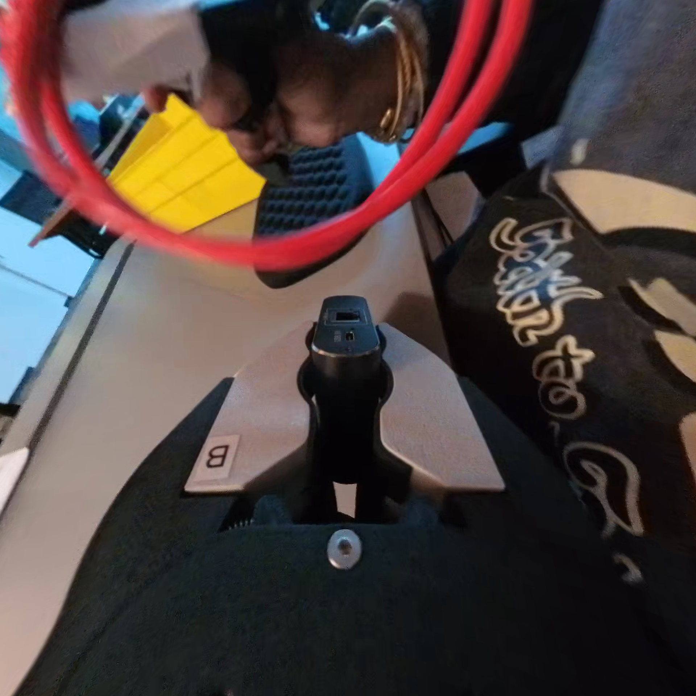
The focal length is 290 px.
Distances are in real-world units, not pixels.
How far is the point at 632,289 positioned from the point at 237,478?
0.152 m

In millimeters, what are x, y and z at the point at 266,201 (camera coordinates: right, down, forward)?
(-84, -152, 302)

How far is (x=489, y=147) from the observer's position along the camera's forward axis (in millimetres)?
279

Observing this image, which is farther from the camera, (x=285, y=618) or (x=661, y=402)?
(x=661, y=402)

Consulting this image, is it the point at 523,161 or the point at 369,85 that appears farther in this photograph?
the point at 523,161

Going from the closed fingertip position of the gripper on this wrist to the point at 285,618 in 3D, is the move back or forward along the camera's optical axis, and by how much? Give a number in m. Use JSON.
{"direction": "back", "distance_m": 0.102}

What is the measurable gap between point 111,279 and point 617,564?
31.32 inches

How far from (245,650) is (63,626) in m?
0.030

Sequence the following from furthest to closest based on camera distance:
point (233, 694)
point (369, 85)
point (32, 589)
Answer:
point (32, 589)
point (369, 85)
point (233, 694)

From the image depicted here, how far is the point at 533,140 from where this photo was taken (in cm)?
26.3

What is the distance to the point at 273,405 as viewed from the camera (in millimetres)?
84

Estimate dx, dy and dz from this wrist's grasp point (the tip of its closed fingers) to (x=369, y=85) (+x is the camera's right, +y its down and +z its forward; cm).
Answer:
(1.3, -14.9, 3.3)

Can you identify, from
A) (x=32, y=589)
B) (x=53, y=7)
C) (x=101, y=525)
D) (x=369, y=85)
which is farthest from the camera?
(x=32, y=589)

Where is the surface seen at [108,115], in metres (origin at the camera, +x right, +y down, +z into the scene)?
(-1.690, -1.644, 2.061)

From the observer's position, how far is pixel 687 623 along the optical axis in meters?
0.082

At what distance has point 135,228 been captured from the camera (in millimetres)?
104

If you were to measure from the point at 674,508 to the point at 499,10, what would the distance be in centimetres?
23.5

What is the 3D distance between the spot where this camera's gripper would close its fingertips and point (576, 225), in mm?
124

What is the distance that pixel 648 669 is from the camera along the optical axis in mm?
40

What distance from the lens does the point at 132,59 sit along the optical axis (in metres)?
0.101

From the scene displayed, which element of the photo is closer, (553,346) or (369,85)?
(553,346)

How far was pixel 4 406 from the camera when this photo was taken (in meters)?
1.469

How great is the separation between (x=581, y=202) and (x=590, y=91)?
1.34 inches

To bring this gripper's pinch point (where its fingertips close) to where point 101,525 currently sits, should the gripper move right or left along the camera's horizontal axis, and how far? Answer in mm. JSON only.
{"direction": "left", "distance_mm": 47}

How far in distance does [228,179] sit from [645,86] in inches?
14.59

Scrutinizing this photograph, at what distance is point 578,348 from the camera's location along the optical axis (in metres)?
0.118

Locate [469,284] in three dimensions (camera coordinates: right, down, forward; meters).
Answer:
(0.069, -0.036, 0.166)
